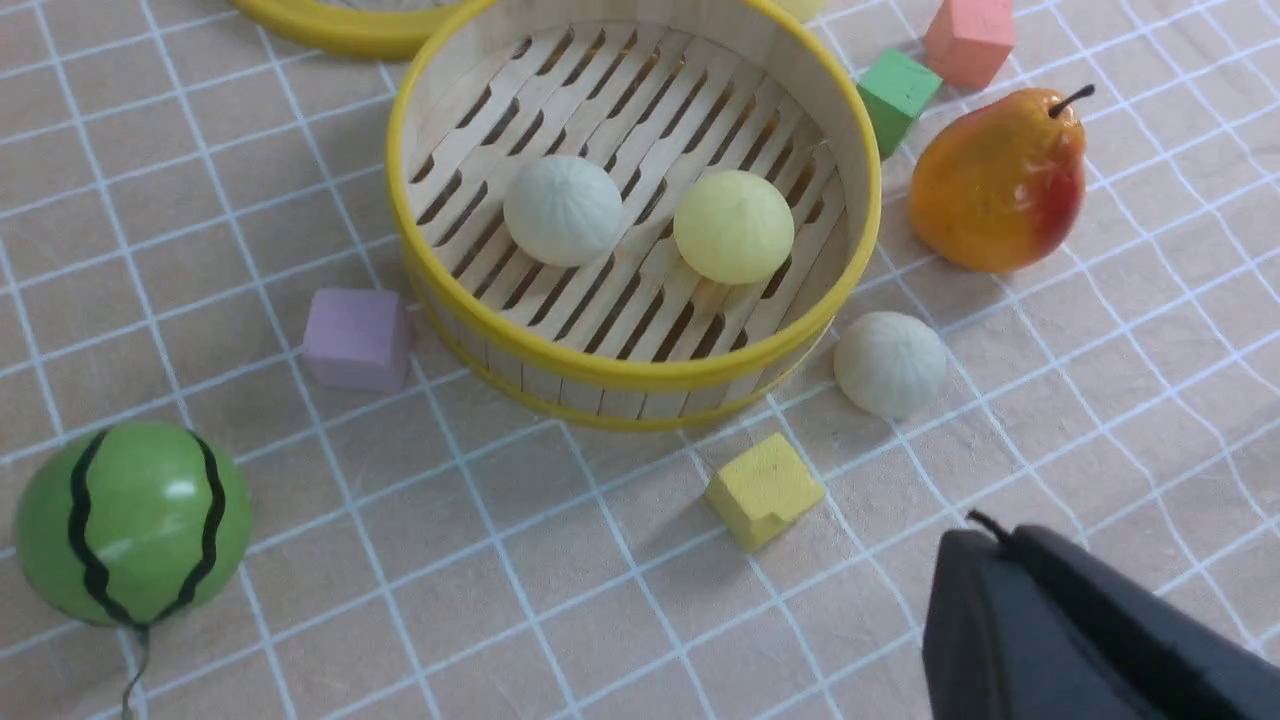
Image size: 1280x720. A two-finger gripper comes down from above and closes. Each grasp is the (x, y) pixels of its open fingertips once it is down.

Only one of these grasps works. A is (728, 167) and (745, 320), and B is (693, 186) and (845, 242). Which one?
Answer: A

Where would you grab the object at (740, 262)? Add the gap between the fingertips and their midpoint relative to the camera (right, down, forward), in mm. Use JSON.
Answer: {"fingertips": [[652, 211], [806, 271]], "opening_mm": 76, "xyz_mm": [38, -60, 414]}

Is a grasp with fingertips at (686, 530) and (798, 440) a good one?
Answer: Yes

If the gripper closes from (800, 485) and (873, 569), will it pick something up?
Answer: No

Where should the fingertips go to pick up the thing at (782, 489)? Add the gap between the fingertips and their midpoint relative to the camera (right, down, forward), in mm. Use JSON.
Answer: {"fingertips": [[683, 505], [819, 474]], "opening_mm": 65, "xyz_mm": [48, 53, 404]}

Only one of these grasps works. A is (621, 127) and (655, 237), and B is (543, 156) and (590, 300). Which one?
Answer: B

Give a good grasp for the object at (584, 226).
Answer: [[496, 263], [617, 177]]

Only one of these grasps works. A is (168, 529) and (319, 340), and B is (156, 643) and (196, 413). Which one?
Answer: B

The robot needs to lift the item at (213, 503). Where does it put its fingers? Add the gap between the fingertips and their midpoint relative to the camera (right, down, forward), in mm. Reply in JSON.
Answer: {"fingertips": [[49, 634], [224, 426]], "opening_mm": 90, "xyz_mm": [-183, 56, 330]}

